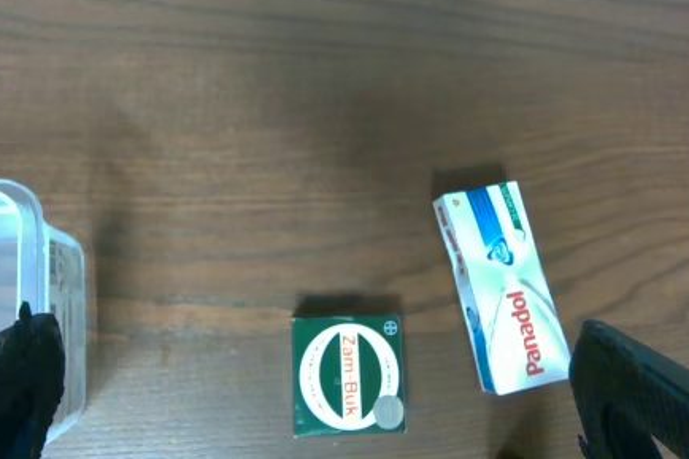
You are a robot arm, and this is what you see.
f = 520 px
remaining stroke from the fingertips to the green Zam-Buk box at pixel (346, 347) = 15cm
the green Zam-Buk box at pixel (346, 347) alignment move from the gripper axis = right: 2cm; down: 14cm
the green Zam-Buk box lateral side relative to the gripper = right
